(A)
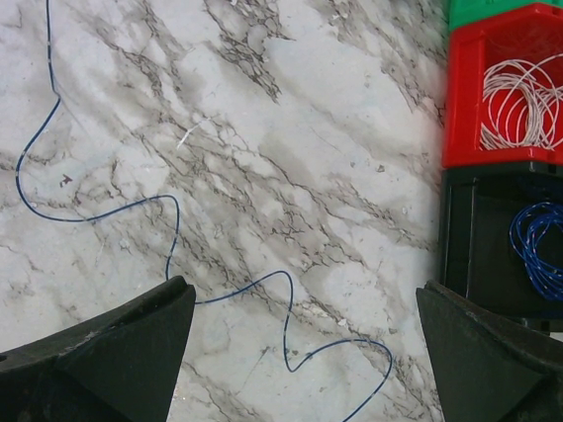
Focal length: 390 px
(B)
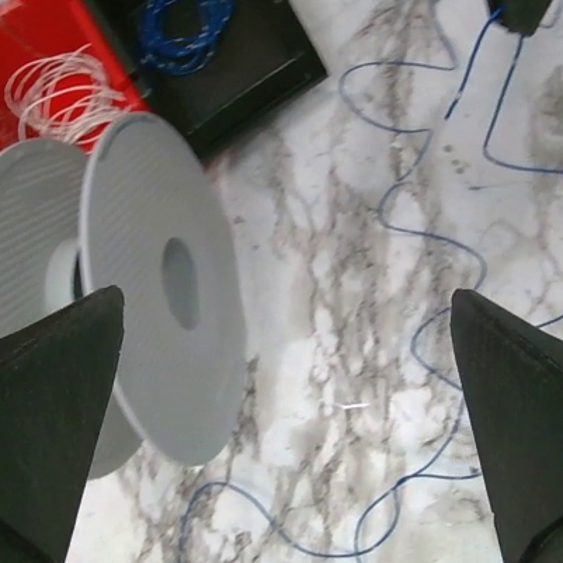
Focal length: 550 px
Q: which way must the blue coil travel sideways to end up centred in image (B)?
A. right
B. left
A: A.
